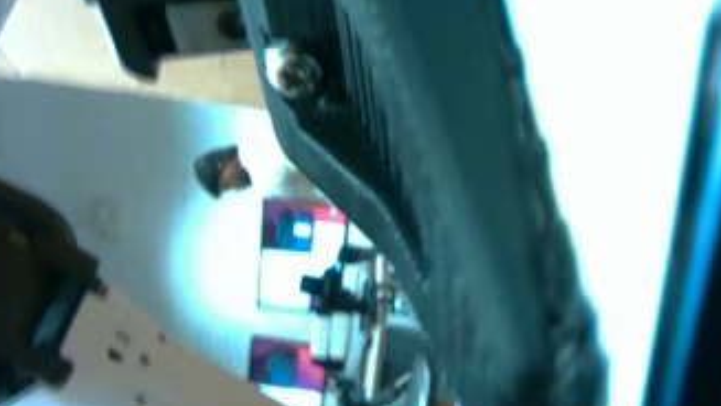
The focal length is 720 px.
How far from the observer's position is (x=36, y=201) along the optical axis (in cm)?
34.4

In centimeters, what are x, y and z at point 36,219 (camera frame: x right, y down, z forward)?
(-14.1, 0.7, 33.9)

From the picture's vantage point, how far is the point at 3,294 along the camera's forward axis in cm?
31.4

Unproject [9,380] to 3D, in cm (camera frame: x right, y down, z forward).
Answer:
(-13.7, 7.1, 30.6)

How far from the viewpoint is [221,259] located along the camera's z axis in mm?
3548

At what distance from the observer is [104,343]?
0.338 metres

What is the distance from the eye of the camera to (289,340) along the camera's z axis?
3.018 metres

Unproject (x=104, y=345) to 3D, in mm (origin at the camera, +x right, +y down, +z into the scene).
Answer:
(-112, 63, 337)

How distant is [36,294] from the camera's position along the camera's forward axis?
1.069 feet

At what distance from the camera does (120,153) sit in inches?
148.25

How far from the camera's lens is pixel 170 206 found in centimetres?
366.9

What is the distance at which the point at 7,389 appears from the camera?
0.305m
